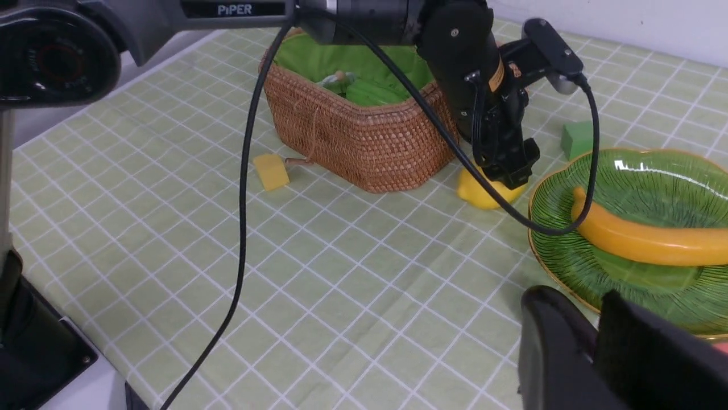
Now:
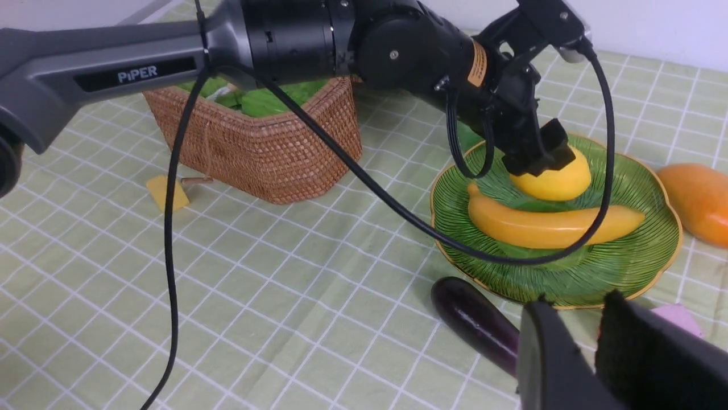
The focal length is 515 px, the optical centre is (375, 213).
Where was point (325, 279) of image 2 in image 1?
[412, 272]
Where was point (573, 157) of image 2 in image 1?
moved
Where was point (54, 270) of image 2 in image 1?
[162, 230]
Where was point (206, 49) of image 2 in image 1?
moved
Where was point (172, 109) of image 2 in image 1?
[284, 92]
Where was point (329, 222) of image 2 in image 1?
[420, 215]
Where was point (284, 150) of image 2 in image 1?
[386, 140]
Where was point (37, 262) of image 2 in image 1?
[149, 221]
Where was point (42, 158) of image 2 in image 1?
[158, 125]
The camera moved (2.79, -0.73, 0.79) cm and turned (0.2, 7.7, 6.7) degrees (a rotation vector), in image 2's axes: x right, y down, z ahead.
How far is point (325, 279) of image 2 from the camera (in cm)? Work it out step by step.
Match in image 1: (412, 272)
Lens distortion: small
Without the rotation = (412, 272) rotated by (-0.2, -7.7, -6.7) degrees = (350, 273)
Shift in x = 350 − 325 = 25 px
Pixels from centre = 350 − 375 = -25 px
Depth = (focal length × move right − pixels from centre × move ahead) ÷ shift = (515 × 2.79 − (-25) × 0.79) ÷ 25 = (1436.85 − (-19.75)) ÷ 25 = 1456.6 ÷ 25 = 58.3 cm
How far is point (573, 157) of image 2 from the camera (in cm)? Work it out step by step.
Match in image 1: it moved, so can't triangulate
Estimated depth ≈ 44.0 cm
